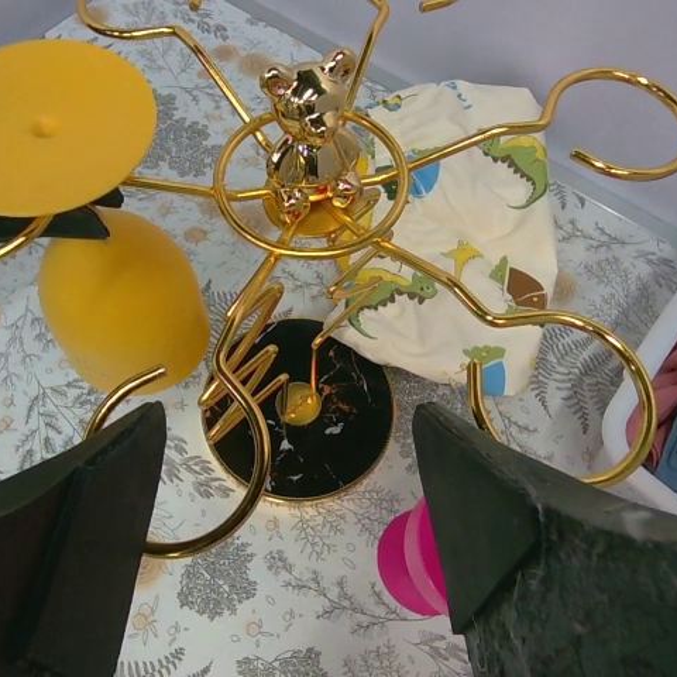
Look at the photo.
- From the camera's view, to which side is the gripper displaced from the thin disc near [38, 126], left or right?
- Right.
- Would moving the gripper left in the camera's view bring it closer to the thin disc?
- Yes.
